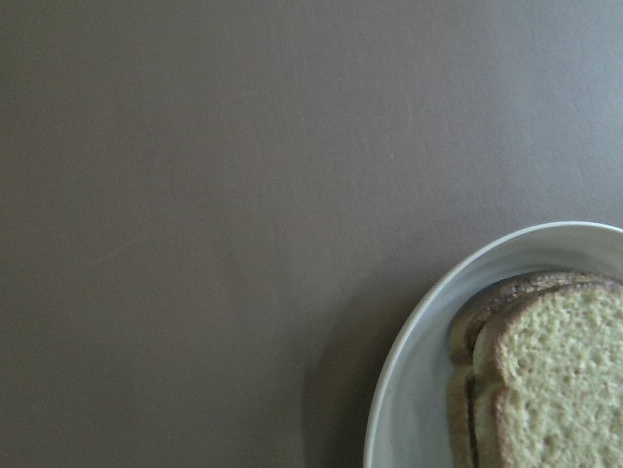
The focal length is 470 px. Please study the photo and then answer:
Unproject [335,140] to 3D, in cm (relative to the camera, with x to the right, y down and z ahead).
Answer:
(1.0, -4.0, 20.2)

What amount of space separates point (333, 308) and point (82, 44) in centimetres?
14.3

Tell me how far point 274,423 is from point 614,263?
0.170m

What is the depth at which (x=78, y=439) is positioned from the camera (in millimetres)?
166

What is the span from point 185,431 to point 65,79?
14.0cm

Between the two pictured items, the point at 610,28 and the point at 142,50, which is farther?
the point at 610,28

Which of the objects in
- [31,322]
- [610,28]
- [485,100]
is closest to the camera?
[31,322]

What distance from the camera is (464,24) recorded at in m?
0.224

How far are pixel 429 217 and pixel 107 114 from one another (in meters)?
0.140

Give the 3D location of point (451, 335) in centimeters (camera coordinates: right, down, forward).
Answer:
(5.9, 4.3, 19.6)

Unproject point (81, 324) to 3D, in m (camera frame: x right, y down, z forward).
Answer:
(-0.084, 0.033, 0.170)

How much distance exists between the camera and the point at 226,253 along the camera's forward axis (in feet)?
0.607

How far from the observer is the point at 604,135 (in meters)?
0.242

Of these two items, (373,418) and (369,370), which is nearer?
(373,418)

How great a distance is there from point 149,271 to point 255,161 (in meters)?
0.060

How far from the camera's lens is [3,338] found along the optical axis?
0.163m

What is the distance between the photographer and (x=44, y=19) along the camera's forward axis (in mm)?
175

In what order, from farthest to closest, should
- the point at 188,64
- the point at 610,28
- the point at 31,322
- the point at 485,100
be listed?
1. the point at 610,28
2. the point at 485,100
3. the point at 188,64
4. the point at 31,322

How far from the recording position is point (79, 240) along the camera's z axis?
0.563 feet

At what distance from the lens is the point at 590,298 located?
18.5 cm

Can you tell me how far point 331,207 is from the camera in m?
0.198

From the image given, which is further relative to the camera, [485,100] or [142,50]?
[485,100]

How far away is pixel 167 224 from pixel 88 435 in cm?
8.1
